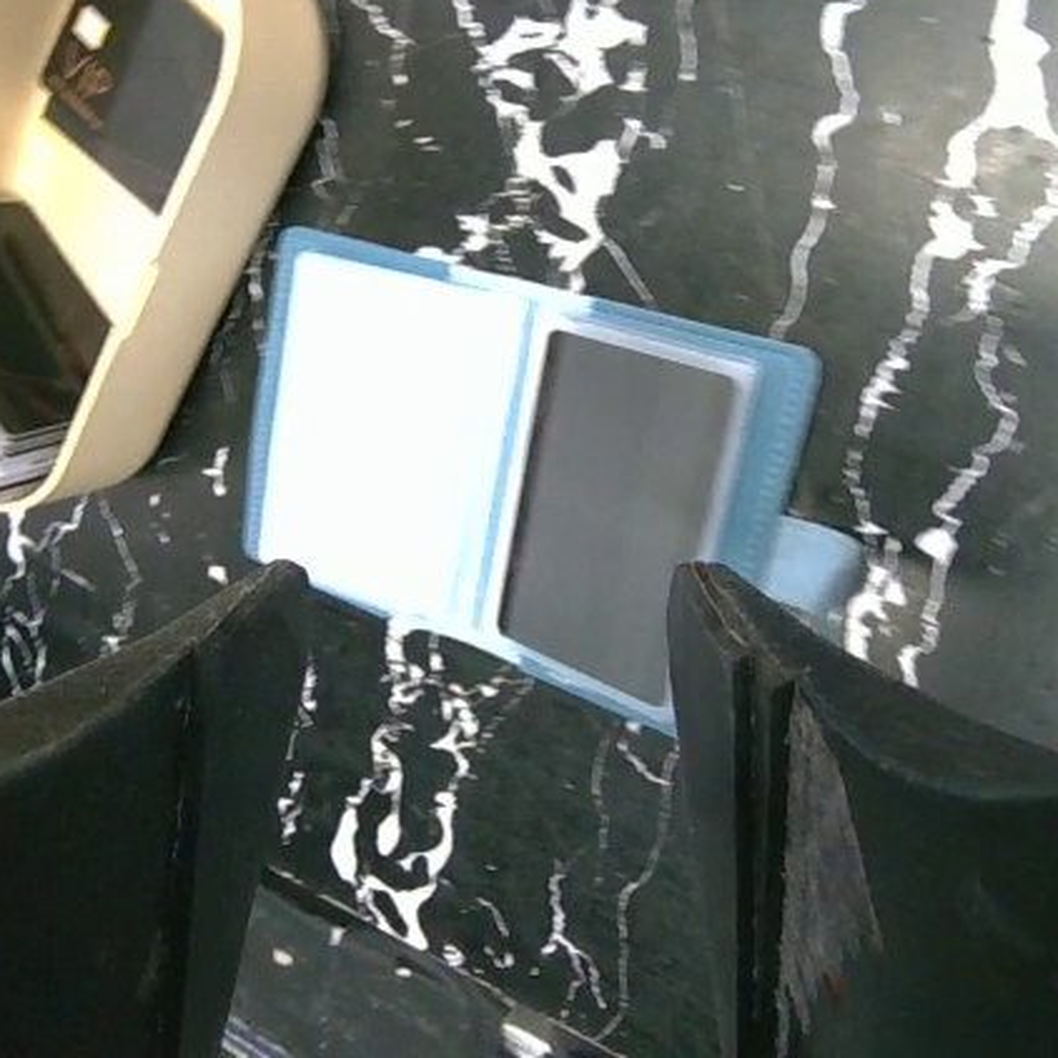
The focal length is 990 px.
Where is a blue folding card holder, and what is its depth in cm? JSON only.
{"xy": [492, 457], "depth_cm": 26.1}
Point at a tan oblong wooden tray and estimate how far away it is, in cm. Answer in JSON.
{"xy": [164, 269], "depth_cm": 26.0}
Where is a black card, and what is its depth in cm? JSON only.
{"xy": [134, 61], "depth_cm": 28.8}
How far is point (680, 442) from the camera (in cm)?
23.6
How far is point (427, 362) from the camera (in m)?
0.266
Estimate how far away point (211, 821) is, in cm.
10.0
